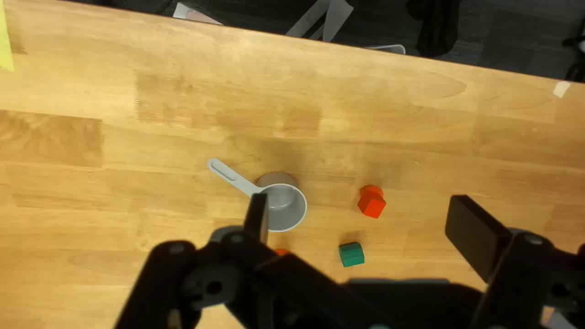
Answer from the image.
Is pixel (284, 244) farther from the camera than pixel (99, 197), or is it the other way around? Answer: pixel (284, 244)
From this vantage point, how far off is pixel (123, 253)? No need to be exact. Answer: ~57 centimetres
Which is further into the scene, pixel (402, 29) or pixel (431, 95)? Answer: pixel (402, 29)
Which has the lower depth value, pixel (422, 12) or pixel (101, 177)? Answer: pixel (101, 177)
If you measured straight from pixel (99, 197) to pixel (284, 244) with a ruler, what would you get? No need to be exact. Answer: ~31 centimetres
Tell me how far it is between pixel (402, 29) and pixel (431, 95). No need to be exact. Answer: ~93 centimetres
